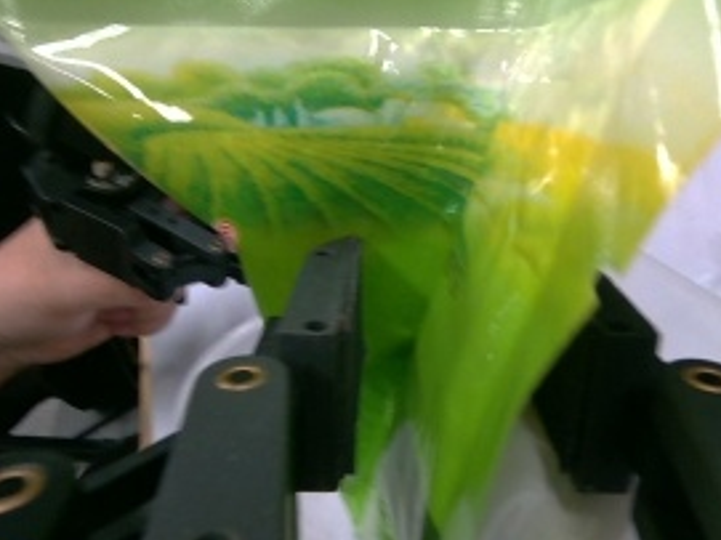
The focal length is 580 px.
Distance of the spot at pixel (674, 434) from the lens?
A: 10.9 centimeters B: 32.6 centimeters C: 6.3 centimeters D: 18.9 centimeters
C: 6.3 centimeters
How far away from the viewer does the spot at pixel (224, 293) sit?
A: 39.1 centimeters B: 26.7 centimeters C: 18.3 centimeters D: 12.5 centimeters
A: 39.1 centimeters
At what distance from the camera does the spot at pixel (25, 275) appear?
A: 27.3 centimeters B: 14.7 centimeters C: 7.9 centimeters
A: 27.3 centimeters
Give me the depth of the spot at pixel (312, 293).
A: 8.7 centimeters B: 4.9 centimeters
A: 8.7 centimeters
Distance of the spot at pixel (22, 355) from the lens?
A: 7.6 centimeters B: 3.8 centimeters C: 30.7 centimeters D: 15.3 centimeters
C: 30.7 centimeters
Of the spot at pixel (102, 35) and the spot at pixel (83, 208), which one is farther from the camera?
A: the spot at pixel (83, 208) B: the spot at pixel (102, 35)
A: the spot at pixel (83, 208)
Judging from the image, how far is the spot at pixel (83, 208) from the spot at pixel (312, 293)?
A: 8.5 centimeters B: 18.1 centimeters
B: 18.1 centimeters
